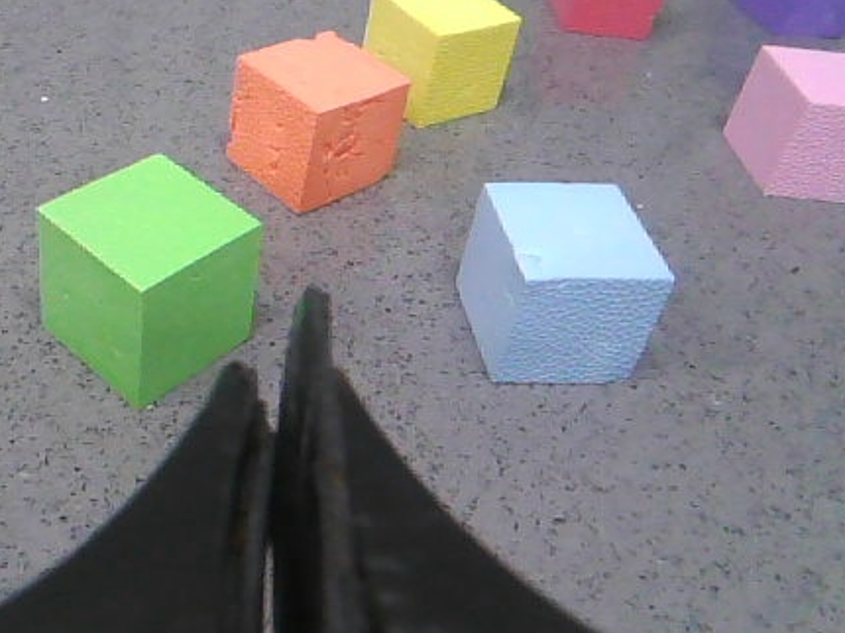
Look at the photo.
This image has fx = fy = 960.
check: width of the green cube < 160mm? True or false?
true
